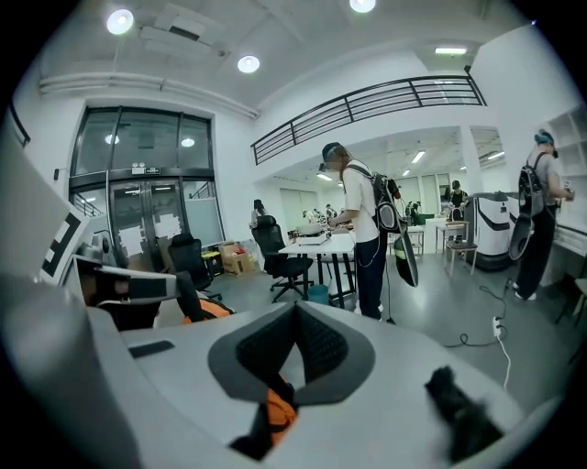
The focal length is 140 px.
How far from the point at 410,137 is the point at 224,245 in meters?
4.760

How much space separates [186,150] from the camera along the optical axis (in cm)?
273.3

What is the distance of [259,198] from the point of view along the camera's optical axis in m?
4.256

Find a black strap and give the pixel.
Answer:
(251, 445)

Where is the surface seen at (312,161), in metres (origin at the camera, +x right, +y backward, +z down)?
(0.396, -3.278, -1.872)

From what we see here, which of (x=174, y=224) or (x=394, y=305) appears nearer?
(x=394, y=305)

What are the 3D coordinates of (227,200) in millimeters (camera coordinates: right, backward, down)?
(-1843, -3388, -926)

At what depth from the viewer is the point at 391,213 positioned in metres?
0.819

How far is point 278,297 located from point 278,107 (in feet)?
16.076

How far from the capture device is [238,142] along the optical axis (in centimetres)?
366.0

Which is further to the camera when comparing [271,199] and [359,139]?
[271,199]

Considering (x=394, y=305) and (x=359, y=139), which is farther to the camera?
(x=359, y=139)

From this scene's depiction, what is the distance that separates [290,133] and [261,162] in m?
1.203

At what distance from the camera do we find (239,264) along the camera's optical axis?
2.851 meters

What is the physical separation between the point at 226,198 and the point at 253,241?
4.494 ft

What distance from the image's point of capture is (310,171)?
4.585 m

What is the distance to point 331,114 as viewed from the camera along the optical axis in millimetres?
2488

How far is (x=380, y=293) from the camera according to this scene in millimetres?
1017
